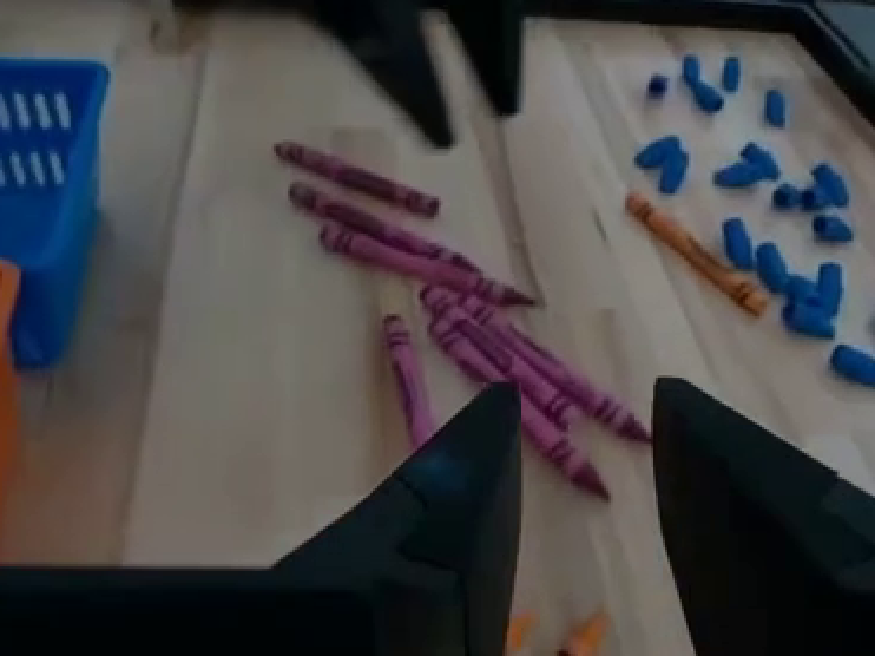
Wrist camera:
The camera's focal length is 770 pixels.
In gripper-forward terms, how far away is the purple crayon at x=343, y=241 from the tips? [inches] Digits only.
8.2
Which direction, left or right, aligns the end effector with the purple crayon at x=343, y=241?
left
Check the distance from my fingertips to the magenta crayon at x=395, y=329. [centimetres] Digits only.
18.7
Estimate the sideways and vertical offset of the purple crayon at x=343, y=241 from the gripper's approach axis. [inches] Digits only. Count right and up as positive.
(-3.2, -1.6)
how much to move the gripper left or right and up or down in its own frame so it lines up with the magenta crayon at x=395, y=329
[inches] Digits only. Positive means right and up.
(-2.2, -2.5)
